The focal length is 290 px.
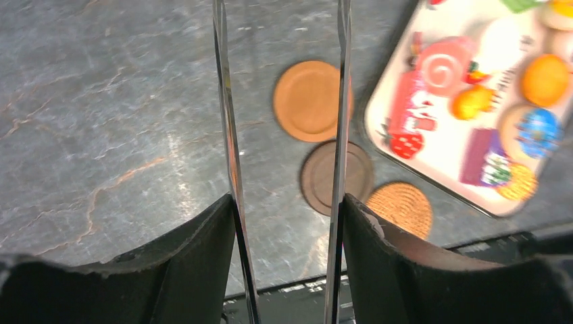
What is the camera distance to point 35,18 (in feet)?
0.878

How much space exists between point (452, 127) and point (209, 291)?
1.190 ft

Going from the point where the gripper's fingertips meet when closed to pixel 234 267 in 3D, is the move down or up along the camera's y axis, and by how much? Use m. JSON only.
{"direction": "down", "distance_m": 0.100}

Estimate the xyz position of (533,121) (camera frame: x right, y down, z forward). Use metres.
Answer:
(0.290, -0.049, 0.345)

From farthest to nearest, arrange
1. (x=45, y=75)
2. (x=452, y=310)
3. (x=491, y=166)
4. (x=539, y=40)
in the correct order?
1. (x=539, y=40)
2. (x=491, y=166)
3. (x=45, y=75)
4. (x=452, y=310)

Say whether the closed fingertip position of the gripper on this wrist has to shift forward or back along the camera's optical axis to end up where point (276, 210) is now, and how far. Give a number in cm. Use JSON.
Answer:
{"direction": "forward", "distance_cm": 18.5}

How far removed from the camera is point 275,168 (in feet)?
1.078

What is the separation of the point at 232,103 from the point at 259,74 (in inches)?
1.68

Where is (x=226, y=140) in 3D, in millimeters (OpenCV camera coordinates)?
(-69, -25, 314)

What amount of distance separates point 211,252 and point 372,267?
0.177ft

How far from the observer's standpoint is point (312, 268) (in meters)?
0.350

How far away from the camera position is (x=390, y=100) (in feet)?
1.128

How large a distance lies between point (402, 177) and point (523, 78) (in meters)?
0.193

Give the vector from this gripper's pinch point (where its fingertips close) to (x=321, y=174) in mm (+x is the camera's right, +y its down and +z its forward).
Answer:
(37, -6, 184)

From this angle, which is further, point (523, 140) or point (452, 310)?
point (523, 140)

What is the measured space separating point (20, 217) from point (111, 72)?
0.168 metres

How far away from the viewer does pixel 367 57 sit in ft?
1.102

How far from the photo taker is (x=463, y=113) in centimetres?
34.8

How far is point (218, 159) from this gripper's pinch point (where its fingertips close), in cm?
18.4

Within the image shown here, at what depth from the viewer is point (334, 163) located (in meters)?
0.335

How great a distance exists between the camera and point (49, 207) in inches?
11.30

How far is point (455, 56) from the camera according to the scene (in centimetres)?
29.8

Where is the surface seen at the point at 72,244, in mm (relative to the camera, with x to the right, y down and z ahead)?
(-223, 83, 295)

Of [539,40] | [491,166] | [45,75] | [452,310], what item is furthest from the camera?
[539,40]

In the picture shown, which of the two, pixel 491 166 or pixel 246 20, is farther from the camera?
pixel 491 166

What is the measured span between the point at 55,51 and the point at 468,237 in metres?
0.520

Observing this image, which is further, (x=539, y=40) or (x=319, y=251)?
(x=539, y=40)
